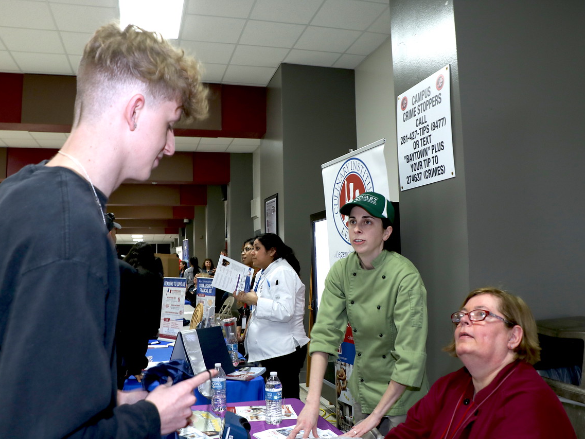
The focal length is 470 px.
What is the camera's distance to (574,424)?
5.63 ft

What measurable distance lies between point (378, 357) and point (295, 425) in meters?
0.47

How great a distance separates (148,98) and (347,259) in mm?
1575

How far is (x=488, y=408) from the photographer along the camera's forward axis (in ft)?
4.60

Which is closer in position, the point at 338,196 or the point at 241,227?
the point at 338,196

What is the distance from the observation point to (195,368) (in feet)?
7.44

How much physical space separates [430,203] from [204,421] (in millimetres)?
1420

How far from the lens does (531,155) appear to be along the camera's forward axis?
83.9 inches

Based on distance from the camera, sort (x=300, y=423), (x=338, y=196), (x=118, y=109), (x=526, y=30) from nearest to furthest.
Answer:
(x=118, y=109), (x=300, y=423), (x=526, y=30), (x=338, y=196)

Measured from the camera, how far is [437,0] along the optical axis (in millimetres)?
2224

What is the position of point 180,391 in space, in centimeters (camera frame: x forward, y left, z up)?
(83, 19, -30)

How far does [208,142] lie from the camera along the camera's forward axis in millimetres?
8164

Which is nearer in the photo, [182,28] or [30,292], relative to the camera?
[30,292]

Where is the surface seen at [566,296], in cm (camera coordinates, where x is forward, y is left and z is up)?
(212, -124, -35)

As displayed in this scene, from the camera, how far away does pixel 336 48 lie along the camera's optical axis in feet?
16.2

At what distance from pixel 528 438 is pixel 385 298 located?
83 cm

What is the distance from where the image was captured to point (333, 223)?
306 cm

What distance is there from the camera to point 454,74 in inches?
82.4

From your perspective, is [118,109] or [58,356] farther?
[118,109]

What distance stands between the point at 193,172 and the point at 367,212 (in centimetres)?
715

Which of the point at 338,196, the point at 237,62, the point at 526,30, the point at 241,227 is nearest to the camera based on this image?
the point at 526,30

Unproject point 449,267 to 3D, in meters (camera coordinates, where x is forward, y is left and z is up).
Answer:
(2.13, -0.72, -0.22)

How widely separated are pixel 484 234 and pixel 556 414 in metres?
0.87
